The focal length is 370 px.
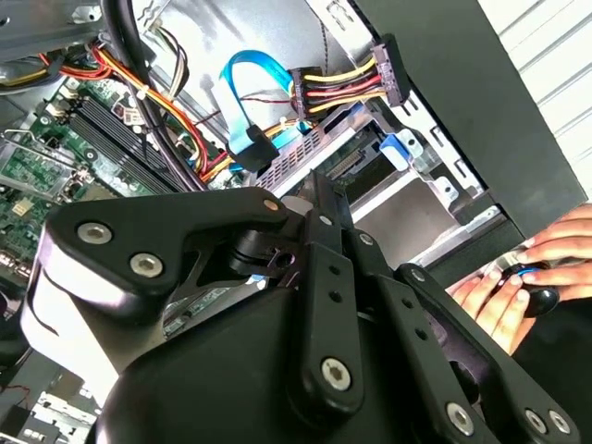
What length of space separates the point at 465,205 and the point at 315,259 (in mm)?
131

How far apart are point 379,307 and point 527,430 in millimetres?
39

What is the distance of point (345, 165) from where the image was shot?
195 mm

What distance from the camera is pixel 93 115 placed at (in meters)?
0.306

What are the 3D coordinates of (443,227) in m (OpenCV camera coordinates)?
(0.093, 0.005, 0.229)

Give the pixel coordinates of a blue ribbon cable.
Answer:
(234,110)

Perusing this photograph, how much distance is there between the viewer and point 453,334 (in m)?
0.103

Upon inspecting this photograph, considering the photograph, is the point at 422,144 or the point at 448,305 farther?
the point at 422,144

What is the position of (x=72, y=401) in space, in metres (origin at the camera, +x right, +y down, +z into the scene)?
(-0.212, 0.173, 0.345)

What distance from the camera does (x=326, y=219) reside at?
128mm

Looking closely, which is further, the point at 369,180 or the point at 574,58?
the point at 574,58

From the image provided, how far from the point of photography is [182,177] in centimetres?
27.2

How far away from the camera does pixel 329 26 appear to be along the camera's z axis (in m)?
0.145

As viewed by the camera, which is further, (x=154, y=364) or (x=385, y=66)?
(x=385, y=66)

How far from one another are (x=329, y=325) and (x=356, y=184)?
13.4 cm

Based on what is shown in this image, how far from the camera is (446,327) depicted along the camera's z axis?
0.345 ft

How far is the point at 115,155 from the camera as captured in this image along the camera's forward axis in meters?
0.324

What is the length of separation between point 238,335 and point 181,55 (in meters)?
0.239
